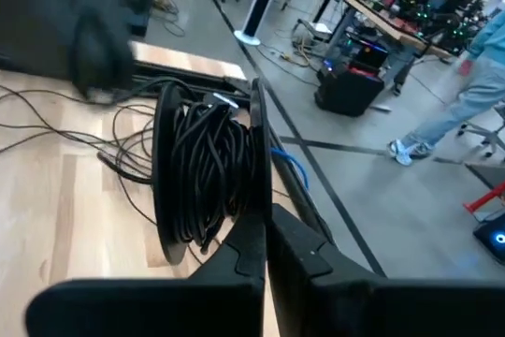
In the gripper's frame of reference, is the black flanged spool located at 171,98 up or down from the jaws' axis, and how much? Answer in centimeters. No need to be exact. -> up: 4 centimeters
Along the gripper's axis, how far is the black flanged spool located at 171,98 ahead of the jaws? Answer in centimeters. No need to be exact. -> around 2 centimeters
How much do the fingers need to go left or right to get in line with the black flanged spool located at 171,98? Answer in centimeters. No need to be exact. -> left: 4 centimeters
